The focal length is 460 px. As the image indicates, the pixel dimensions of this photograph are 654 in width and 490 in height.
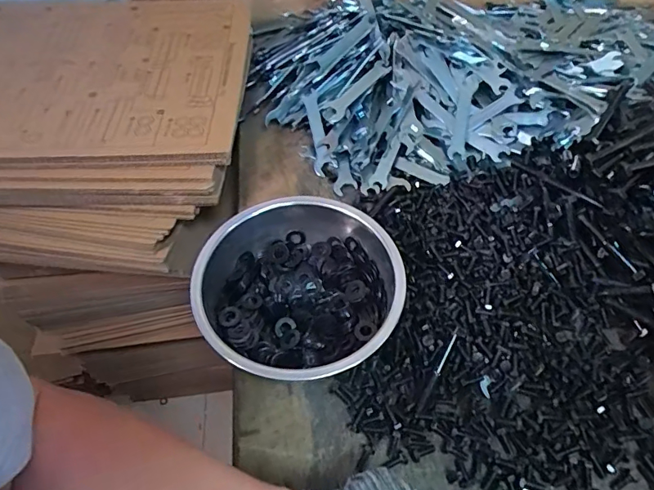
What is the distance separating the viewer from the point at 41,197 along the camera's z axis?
1.594ft

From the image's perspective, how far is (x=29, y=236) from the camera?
50.6cm

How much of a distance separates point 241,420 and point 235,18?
497 millimetres

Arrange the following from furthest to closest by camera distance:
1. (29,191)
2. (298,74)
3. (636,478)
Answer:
1. (298,74)
2. (29,191)
3. (636,478)

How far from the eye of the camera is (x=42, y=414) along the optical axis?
0.298 m

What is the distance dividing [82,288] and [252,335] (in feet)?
1.360

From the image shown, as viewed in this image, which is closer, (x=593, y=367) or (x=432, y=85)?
(x=593, y=367)

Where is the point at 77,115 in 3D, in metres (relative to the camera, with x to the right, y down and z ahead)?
(-0.284, -0.147, 0.526)

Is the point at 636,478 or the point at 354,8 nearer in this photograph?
the point at 636,478

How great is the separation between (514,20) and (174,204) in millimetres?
545

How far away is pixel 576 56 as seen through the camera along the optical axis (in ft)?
1.948

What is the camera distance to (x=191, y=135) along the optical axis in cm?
48.9

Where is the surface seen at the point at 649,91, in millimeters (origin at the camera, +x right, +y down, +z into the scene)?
(362, -172, 519)

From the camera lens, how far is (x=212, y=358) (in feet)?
3.177

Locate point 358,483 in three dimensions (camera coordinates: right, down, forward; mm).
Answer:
(20, 153, 298)

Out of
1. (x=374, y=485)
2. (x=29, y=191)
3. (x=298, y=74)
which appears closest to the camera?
(x=374, y=485)

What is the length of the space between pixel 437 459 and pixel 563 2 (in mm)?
718

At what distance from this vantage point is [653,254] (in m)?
0.420

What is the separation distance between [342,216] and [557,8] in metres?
0.560

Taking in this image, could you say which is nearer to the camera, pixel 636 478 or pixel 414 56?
pixel 636 478

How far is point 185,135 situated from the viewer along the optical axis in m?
0.489

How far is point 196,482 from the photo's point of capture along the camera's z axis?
289 millimetres

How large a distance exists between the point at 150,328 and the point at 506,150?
0.618 m
